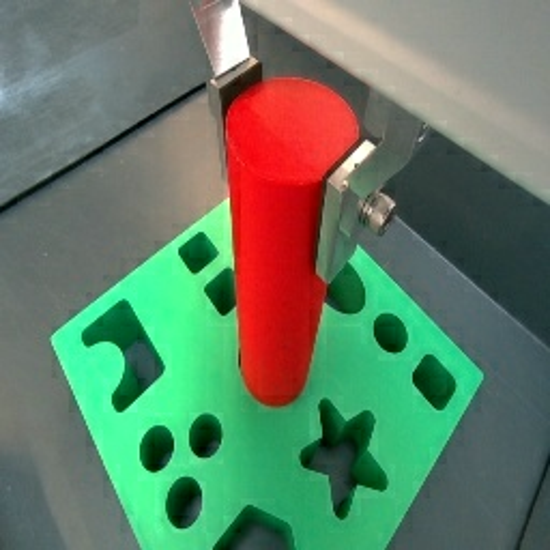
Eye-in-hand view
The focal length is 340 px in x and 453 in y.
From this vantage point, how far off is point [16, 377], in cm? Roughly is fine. 29 cm
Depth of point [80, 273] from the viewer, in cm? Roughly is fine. 33 cm
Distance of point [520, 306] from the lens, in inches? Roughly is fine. 13 in
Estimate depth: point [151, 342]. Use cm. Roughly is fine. 25 cm
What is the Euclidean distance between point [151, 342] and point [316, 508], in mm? 145 mm
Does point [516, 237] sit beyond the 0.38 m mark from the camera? No
